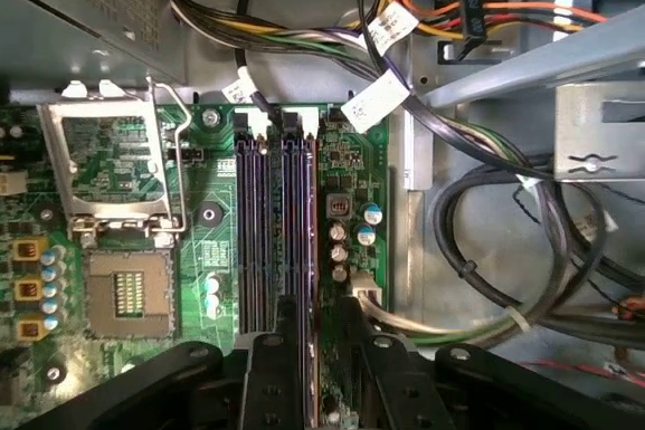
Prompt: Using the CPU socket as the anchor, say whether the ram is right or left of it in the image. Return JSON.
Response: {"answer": "right"}

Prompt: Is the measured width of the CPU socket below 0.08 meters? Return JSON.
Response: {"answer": true}

